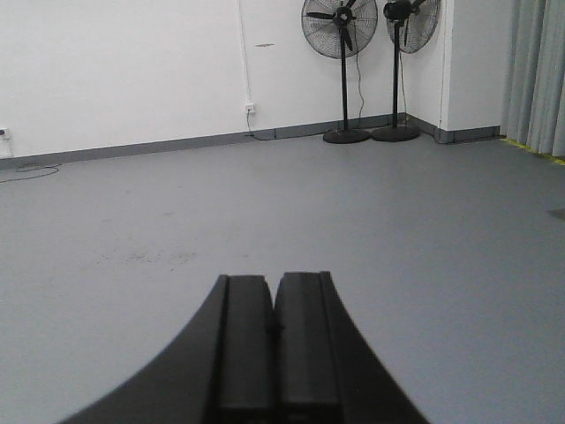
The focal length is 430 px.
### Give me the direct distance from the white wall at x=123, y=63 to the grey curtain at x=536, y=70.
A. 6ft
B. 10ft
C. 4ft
B

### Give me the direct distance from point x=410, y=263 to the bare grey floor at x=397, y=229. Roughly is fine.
1ft.

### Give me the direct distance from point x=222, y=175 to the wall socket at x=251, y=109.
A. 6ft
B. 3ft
B

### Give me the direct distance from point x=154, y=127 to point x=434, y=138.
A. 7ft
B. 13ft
A

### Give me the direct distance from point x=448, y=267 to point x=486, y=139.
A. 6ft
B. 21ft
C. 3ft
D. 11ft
A

